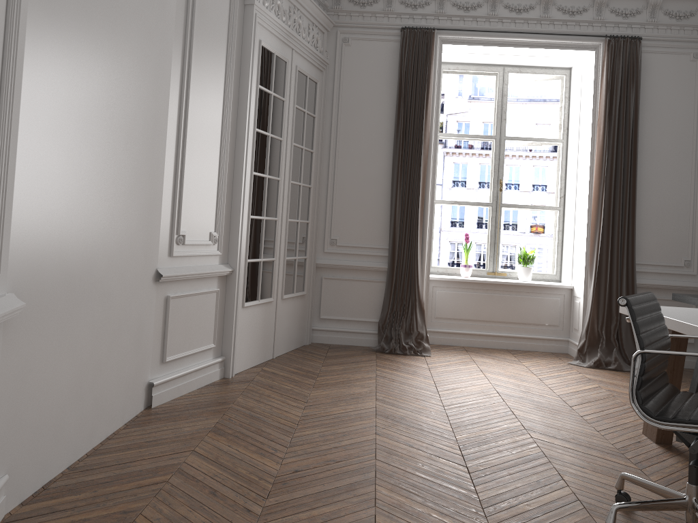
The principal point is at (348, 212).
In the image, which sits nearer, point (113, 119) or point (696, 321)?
point (113, 119)

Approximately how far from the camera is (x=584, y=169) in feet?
19.6

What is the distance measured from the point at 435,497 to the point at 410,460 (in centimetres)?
41

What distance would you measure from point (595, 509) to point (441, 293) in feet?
12.1

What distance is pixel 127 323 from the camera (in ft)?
10.5

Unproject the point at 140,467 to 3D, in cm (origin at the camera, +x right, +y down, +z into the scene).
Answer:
(-93, 114, 269)

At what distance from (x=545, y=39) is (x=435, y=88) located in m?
1.16

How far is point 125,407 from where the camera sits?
3.23 m

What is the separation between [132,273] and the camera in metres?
3.22

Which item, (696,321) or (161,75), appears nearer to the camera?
(696,321)

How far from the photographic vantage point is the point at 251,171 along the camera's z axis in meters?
4.54

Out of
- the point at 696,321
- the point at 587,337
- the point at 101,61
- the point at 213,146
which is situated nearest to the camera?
the point at 101,61

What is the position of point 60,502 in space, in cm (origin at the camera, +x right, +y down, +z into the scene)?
(-111, 112, 232)

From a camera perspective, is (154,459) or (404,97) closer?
(154,459)

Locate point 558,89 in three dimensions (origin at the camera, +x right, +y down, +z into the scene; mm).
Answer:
(3226, -1896, 9273)

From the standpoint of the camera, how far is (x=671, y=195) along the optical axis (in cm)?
579

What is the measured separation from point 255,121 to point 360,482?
9.10 feet

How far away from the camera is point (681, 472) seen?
3012mm

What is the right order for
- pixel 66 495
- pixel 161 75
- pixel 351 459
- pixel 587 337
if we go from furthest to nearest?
pixel 587 337 > pixel 161 75 > pixel 351 459 > pixel 66 495

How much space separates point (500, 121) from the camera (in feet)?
21.5

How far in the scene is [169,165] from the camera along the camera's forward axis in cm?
365

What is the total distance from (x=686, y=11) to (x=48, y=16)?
227 inches

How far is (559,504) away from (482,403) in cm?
151
